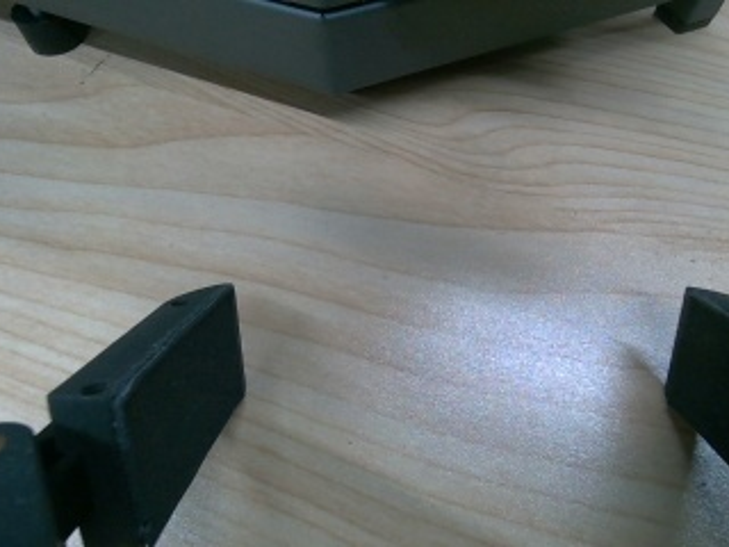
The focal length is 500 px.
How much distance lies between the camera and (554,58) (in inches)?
3.37

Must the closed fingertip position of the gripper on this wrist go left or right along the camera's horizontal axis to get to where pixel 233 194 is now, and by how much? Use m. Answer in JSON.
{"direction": "left", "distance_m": 0.038}

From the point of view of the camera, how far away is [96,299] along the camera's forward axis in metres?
0.068

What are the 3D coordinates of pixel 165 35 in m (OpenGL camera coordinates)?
(-0.031, 0.037, -0.080)

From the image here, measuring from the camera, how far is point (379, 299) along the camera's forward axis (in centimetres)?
6.5

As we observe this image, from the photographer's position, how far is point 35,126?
0.279 ft

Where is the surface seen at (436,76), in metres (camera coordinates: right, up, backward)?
(0.013, 0.034, -0.085)

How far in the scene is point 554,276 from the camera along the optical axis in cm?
6.5

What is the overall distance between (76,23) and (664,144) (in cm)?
10.4

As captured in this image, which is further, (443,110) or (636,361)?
(443,110)

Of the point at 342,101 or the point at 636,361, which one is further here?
the point at 342,101

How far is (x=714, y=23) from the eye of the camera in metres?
0.088

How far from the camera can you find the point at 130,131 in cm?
8.3

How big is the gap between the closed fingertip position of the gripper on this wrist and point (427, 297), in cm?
4.8

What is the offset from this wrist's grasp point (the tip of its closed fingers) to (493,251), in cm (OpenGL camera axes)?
(-0.1, 1.2, 4.3)

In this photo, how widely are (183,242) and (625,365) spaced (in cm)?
6.1

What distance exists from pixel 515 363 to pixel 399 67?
4.7cm

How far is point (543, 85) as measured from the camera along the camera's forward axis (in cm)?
8.2

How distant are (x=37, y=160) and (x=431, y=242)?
63mm

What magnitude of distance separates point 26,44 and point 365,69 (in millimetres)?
67

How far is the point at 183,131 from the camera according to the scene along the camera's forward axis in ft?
0.270

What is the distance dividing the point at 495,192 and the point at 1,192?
0.242 ft

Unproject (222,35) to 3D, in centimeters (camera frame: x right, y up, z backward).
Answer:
(-2.1, 3.5, -7.5)
